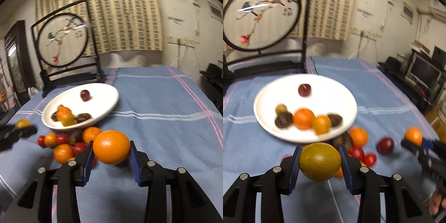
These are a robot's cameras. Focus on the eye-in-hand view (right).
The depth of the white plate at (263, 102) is 26.7 centimetres.
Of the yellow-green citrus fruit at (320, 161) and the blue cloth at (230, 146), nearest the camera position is the yellow-green citrus fruit.
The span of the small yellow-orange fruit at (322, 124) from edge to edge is 3.5 centimetres.
